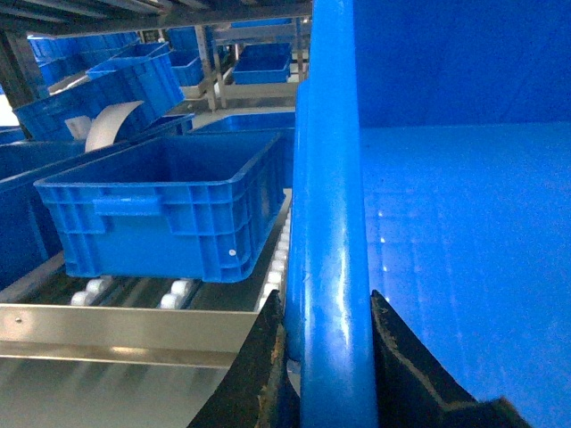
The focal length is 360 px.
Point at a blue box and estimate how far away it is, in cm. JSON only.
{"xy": [165, 206], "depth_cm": 48.9}
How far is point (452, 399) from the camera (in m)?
0.06
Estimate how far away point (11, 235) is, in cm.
55.6
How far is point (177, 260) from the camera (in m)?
0.54
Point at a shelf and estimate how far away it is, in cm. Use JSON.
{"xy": [178, 289], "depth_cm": 54.1}
